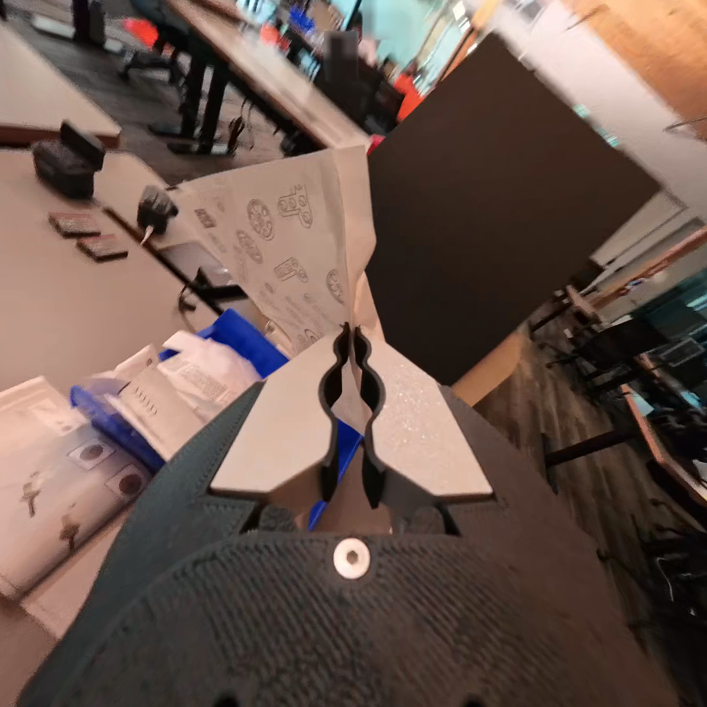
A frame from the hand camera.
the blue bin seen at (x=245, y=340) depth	0.46 m
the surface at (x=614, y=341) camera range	3.24 m
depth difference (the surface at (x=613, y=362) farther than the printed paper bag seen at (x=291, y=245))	3.23 m
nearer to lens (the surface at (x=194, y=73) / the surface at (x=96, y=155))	the surface at (x=96, y=155)
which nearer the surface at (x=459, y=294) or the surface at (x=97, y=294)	the surface at (x=459, y=294)
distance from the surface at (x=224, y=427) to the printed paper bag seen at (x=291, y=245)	0.09 m
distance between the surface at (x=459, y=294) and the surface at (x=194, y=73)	2.59 m
